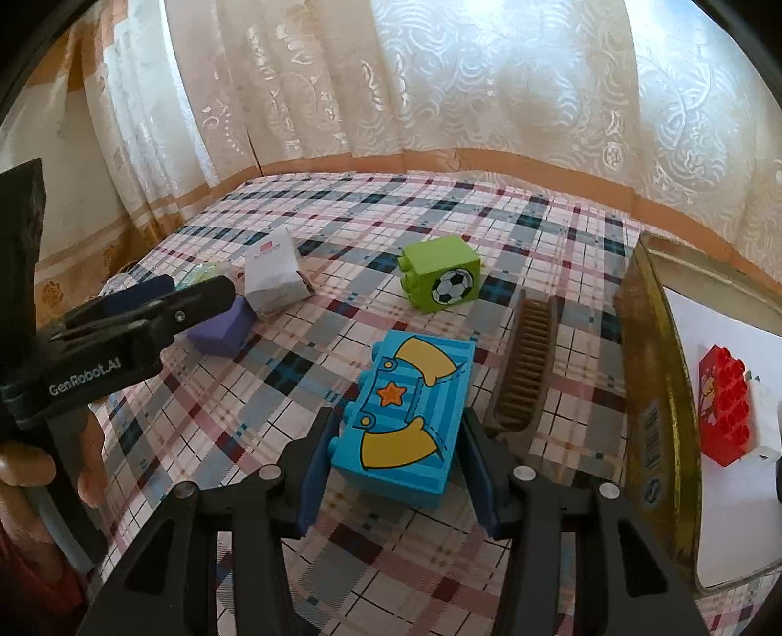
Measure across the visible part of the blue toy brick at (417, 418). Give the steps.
Real size ≈ 4.0 cm
Opposite edges: (349, 402), (458, 428)
Size in the image = √((458 − 349)² + (428 − 402)²) = 112 px
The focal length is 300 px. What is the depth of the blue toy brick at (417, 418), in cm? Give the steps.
Distance = focal length × real size / size in the image = 300 × 4.0 / 112 = 10.7 cm
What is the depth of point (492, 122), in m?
0.27
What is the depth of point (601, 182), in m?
0.23
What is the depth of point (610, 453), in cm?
10.6
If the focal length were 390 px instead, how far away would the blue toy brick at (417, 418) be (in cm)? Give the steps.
Distance = focal length × real size / size in the image = 390 × 4.0 / 112 = 13.9 cm
